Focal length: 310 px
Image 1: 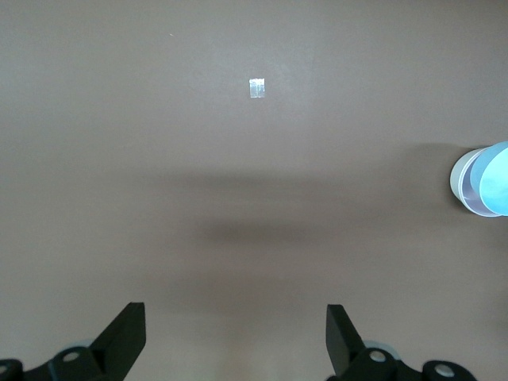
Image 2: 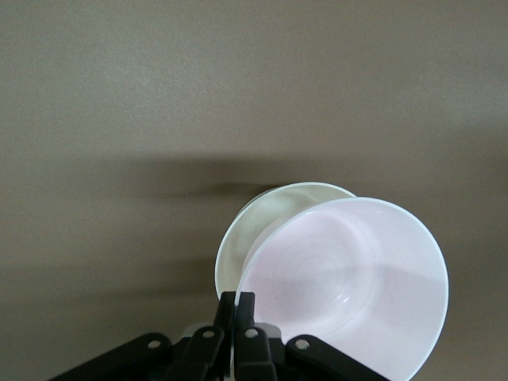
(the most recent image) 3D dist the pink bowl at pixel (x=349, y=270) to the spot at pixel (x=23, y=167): 9.0 inches
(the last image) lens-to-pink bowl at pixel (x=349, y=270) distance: 8.0 inches
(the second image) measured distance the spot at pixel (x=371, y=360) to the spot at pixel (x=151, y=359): 5.2 inches
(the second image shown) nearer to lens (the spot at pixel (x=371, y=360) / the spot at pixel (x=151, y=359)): the spot at pixel (x=151, y=359)
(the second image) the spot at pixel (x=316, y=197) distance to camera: 9.0 inches
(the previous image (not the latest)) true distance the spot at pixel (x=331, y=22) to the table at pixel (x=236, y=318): 22.3 inches
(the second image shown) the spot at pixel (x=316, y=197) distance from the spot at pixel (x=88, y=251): 6.8 inches
